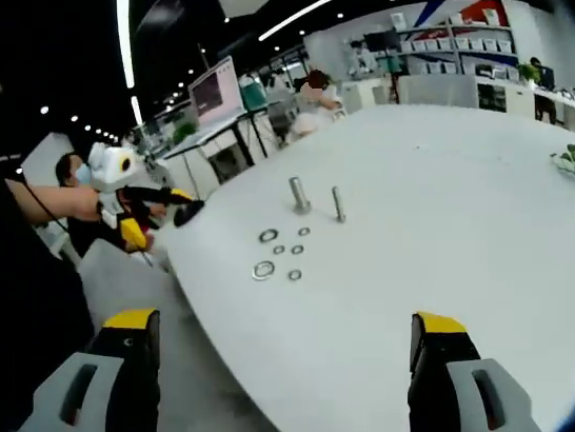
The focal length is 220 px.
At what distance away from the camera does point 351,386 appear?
0.147 m

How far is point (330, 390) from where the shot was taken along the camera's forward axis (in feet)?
0.489

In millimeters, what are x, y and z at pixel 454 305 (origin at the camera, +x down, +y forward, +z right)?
(89, 166, 171)

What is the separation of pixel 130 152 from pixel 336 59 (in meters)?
4.167

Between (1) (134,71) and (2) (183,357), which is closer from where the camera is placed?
(2) (183,357)

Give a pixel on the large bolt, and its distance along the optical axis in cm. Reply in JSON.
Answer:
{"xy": [298, 194], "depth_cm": 38.7}

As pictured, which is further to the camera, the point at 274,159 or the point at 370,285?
the point at 274,159

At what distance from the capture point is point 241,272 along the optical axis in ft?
1.051

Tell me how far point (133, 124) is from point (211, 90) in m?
4.186

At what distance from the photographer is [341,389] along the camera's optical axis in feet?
0.481

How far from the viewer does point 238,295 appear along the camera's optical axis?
0.283 meters

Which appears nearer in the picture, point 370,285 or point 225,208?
point 370,285

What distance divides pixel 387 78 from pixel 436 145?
3.314m

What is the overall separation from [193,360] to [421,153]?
59.2 cm

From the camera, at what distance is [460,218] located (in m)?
0.253

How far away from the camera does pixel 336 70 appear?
11.004 feet

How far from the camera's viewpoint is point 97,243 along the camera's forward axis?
10.99 inches

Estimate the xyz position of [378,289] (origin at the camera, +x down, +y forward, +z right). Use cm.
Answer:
(8.0, 22.3, 10.1)

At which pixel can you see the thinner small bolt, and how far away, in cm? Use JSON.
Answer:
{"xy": [338, 203], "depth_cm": 33.3}
